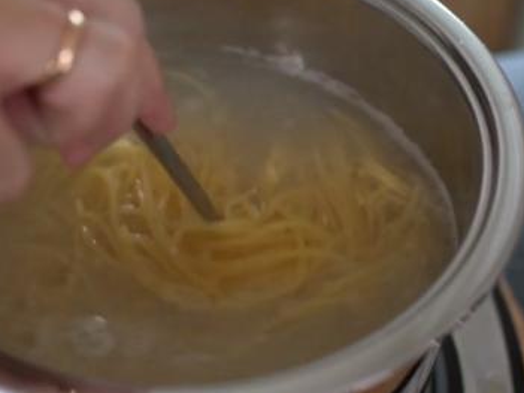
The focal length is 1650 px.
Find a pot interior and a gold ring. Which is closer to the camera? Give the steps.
Pot interior: pixel (299, 47), depth ~ 62.9 cm
Gold ring: pixel (66, 48), depth ~ 42.4 cm
Compare the depths: 42.4 < 62.9
Closer: gold ring
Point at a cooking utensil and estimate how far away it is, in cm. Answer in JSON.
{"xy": [178, 171], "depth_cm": 54.7}
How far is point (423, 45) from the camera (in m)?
0.549
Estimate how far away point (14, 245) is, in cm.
55.3
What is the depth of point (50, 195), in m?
0.577
